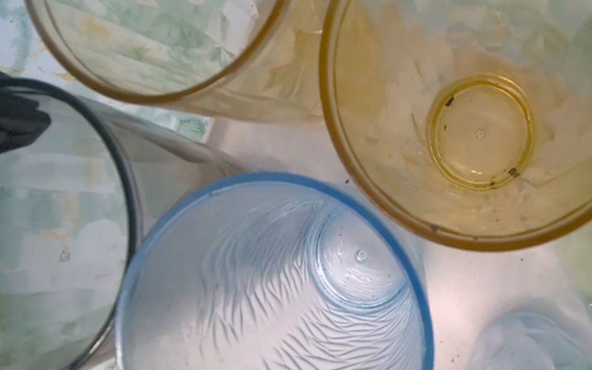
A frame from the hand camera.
- depth from camera for pixel (x=576, y=220)
I need it in inches.
- From the lens, pixel (x=576, y=220) is about 3.6 in away.
- Camera-to-pixel (x=464, y=119) range, in inches?
- The depth at pixel (x=464, y=119) is 9.1 in.
- Pixel (x=41, y=89) — depth, in inches?
- Relative to the camera, pixel (x=41, y=89) sits at a depth of 6.0 in.
- Is the camera more than 7 in away from pixel (x=446, y=350)? (Y/N)
- Y
- Is pixel (x=171, y=222) further away from the camera than pixel (x=21, y=183)? (Y/N)
- N
- How far does pixel (x=459, y=329) lie from the point of view of this shot, in inches?
- Looking through the camera, pixel (x=459, y=329) is about 8.9 in away.
